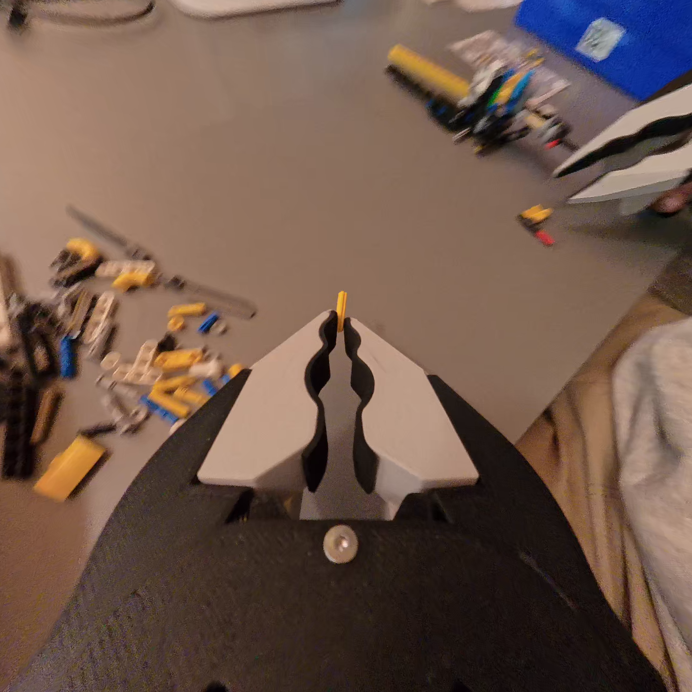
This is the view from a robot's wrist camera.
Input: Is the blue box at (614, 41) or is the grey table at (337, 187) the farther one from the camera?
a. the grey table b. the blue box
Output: b.
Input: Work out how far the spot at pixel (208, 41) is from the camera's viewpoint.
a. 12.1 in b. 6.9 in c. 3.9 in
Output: a.
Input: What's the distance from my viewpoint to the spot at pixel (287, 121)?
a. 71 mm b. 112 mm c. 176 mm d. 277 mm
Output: d.
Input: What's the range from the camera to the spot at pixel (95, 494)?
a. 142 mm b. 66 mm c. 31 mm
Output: a.
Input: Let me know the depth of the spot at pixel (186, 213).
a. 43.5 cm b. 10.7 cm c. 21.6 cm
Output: c.
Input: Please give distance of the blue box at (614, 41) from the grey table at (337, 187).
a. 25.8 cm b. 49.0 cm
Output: b.
